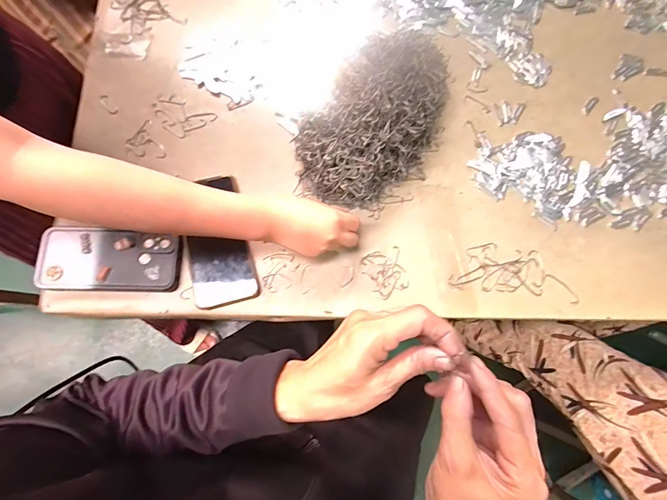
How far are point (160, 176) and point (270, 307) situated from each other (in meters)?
0.206

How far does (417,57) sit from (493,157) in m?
0.174

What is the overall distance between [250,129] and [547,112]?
1.421 ft

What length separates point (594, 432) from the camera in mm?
536

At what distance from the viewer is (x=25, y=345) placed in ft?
3.950

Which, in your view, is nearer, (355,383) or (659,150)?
(355,383)

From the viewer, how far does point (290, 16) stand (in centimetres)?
54.6

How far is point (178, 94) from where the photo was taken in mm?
507

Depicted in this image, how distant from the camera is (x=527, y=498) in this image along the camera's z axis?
21.3 cm

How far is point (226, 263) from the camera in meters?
0.441

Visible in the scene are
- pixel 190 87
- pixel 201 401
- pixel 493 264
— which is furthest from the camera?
pixel 190 87

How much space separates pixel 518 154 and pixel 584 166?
3.75 inches

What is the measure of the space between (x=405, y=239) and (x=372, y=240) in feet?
0.142

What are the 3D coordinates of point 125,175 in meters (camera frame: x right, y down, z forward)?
(-0.180, -0.065, 0.302)

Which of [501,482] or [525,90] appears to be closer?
[501,482]

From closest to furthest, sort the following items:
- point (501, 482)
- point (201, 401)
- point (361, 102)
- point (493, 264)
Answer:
point (501, 482) < point (201, 401) < point (361, 102) < point (493, 264)

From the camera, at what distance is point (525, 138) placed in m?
0.495

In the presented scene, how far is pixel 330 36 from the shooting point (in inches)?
21.22

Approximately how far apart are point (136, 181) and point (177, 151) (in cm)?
20.7

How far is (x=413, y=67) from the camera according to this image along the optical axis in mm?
424

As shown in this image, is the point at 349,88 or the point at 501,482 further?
the point at 349,88

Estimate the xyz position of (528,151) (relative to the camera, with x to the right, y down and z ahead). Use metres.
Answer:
(0.272, -0.137, 0.486)

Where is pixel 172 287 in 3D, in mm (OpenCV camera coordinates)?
(-202, 47, 438)
